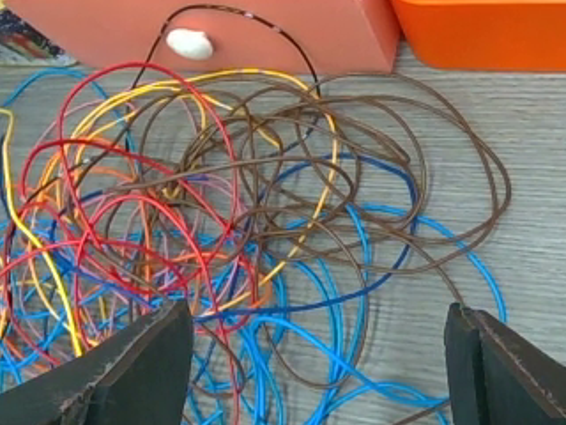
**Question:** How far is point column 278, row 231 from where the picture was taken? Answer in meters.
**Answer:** 0.312 meters

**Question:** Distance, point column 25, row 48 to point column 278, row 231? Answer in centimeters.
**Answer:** 19.0 centimeters

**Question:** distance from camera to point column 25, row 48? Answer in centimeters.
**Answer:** 39.5 centimeters

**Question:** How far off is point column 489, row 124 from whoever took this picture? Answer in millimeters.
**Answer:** 298 millimeters

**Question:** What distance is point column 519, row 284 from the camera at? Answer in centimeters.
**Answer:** 27.1 centimeters

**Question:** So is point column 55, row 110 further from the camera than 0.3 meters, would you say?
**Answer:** Yep

